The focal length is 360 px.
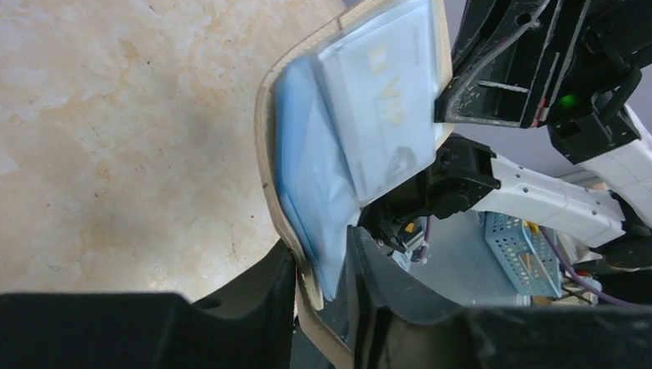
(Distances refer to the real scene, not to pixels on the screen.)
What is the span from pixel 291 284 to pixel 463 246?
63.8cm

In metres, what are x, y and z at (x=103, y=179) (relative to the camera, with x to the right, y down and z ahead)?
(-0.161, -0.003, 0.257)

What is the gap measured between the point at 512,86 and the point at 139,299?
9.76 inches

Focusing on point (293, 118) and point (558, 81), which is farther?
point (558, 81)

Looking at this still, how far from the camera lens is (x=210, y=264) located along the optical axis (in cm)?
30.0

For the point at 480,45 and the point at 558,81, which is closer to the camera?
the point at 480,45

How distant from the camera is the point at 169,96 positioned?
12.51 inches

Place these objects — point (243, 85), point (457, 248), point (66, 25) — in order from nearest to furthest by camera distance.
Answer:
1. point (66, 25)
2. point (243, 85)
3. point (457, 248)

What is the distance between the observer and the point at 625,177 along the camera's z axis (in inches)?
14.65

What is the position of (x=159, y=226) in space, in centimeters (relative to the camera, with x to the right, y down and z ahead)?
(-12.9, 3.3, 27.8)

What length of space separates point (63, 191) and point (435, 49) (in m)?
0.247

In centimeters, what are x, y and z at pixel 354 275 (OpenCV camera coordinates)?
(0.9, 2.8, 11.1)

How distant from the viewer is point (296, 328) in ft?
1.126

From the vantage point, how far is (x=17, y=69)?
0.239 meters

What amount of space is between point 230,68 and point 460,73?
261 millimetres

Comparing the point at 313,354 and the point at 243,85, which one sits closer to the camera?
the point at 313,354

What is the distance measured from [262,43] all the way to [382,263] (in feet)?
1.278

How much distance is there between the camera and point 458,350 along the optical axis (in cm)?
4.0

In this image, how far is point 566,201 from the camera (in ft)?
1.423

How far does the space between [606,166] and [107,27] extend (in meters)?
0.483

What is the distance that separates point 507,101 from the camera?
0.767ft

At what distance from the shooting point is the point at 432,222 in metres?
0.617

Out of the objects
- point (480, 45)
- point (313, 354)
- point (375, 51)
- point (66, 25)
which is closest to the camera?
point (375, 51)
